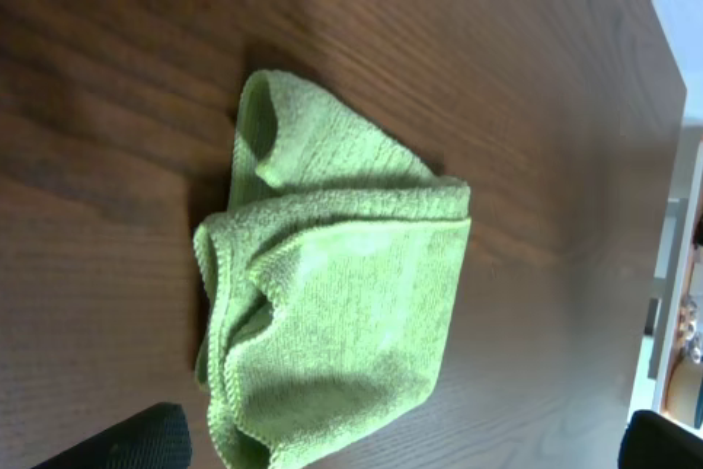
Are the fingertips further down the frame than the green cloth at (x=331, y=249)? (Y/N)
Y.
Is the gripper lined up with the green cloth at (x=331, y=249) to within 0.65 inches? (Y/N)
N.
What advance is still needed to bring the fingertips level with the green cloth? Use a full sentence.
The along-axis distance from the fingertips to the green cloth works out to 4.3 inches.
